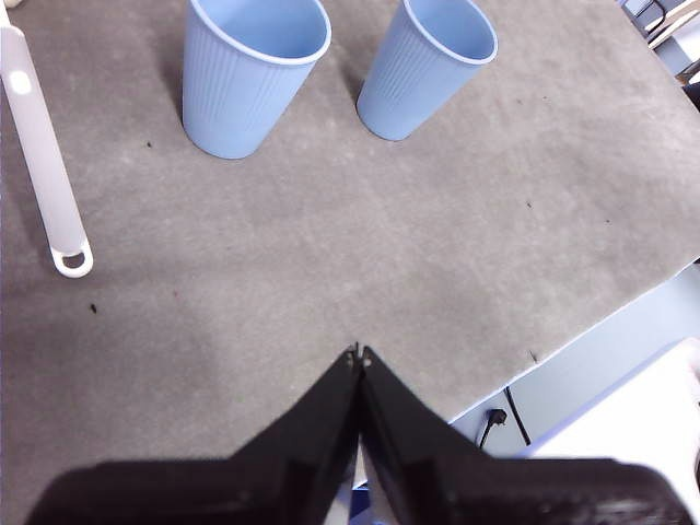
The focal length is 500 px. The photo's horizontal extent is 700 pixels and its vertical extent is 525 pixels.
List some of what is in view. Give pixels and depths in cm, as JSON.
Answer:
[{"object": "brush handle", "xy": [41, 165], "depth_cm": 28.0}]

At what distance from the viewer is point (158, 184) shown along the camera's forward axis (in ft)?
1.060

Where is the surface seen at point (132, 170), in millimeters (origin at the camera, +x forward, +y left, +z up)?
(320, 144, 60)

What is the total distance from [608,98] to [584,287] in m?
0.338

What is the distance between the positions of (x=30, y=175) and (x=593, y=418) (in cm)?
46.1

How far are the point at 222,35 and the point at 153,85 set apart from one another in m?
0.121

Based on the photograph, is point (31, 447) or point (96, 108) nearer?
point (31, 447)

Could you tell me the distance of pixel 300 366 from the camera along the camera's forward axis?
1.023 ft

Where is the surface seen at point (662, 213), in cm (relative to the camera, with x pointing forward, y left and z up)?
(60.1, -36.6, 6.0)

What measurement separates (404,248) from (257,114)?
0.153 m

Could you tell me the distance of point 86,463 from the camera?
0.242 meters

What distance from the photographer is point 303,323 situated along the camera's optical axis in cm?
32.6

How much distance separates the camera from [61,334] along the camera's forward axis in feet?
0.855

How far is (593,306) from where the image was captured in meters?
0.468

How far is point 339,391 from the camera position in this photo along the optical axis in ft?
0.340

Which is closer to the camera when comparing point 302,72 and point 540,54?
point 302,72

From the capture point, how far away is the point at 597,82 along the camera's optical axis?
68.2cm

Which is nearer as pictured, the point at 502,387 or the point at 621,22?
the point at 502,387
